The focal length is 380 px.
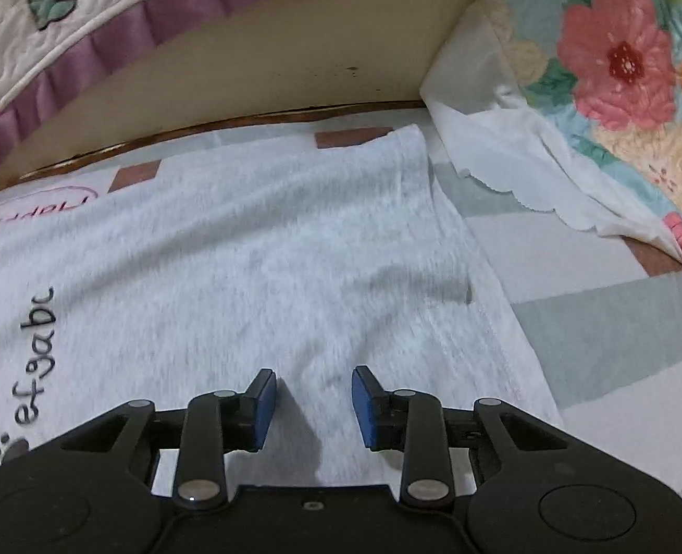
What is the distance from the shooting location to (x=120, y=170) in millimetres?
296

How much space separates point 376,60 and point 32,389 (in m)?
0.369

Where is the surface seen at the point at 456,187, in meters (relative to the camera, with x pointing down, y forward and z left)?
(-0.062, 0.256, -0.080)

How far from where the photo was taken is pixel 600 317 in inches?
7.18

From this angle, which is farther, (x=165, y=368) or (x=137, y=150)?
(x=137, y=150)

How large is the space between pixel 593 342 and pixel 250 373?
0.176m

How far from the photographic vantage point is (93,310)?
189mm

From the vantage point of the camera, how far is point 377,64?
31.9cm

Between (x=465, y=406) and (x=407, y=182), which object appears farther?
(x=407, y=182)

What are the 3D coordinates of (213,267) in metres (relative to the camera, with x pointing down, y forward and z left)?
(-0.005, 0.208, 0.071)

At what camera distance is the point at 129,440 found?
2.64 inches

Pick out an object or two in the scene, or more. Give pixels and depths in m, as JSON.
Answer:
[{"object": "white printed T-shirt", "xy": [224, 262], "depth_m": 0.210}]

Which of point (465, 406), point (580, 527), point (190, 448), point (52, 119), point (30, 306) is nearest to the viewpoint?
point (580, 527)

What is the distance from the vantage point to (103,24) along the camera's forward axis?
0.227 metres

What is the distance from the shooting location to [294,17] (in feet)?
0.882

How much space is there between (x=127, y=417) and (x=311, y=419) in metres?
0.085

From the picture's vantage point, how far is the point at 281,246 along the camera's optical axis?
218mm

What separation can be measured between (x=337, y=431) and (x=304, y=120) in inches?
10.80
